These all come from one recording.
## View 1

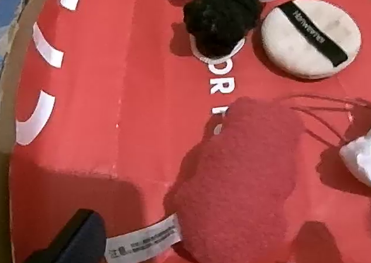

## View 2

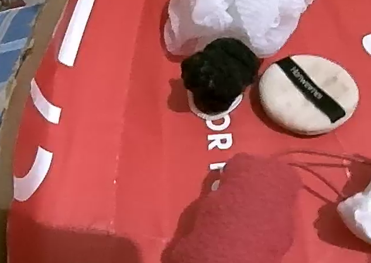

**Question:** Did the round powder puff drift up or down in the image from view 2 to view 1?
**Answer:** Up.

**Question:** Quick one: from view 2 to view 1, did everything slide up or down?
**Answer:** Up.

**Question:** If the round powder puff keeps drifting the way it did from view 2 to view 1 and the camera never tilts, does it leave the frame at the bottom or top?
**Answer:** Top.

